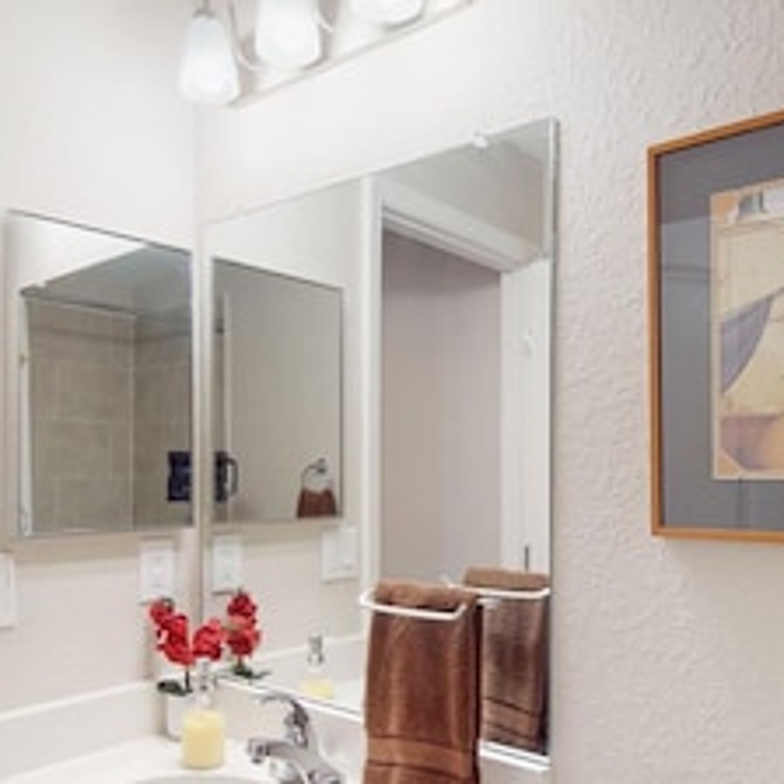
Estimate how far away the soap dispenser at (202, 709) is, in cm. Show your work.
Endpoints: (202, 660), (202, 770)
Actual span ≈ 19.4 cm
Span in pixels = 770 - 660 = 110 px
Focal length ≈ 820 px
Distance = focal length * actual span / span in pixels = 820 * 19.4 / 110 = 144.6 cm
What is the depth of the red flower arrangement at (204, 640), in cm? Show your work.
Endpoints: (150, 635), (262, 635)
Actual span ≈ 20.8 cm
Span in pixels = 262 - 150 = 112 px
Distance = focal length * actual span / span in pixels = 820 * 20.8 / 112 = 152.3 cm
